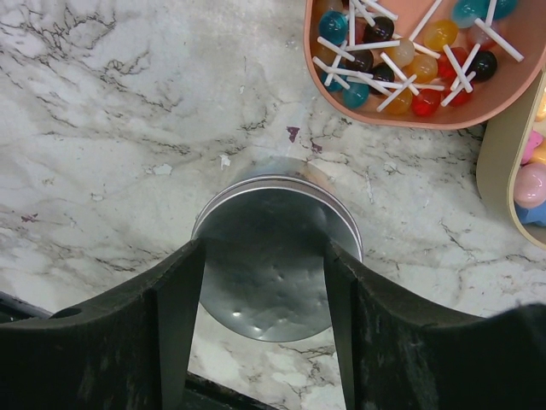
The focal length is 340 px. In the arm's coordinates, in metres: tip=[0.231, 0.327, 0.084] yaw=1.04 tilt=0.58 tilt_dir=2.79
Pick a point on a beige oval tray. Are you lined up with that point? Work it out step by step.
Beige oval tray: at (508, 130)
Where the gripper would land: (263, 248)
Offset right in the image ≈ 0.114 m
Offset up in the image ≈ 0.048 m
Image right, in the arm's axes = (cos(yaw), sin(yaw)) = (cos(1.04), sin(1.04)) = (0.506, 0.862)
Image up, in the arm's axes = (-sin(yaw), cos(yaw)) = (-0.862, 0.506)
Move = offset right × image right + offset up × image up = 0.114 × (0.506, 0.862) + 0.048 × (-0.862, 0.506) = (0.016, 0.123) m
Target = tip + move = (0.231, 0.327) + (0.016, 0.123) = (0.247, 0.450) m
Length of the move = √(0.016² + 0.123²) = 0.124 m
Lined up (within 0.02 m)? 0.124 ≥ 0.02, so no
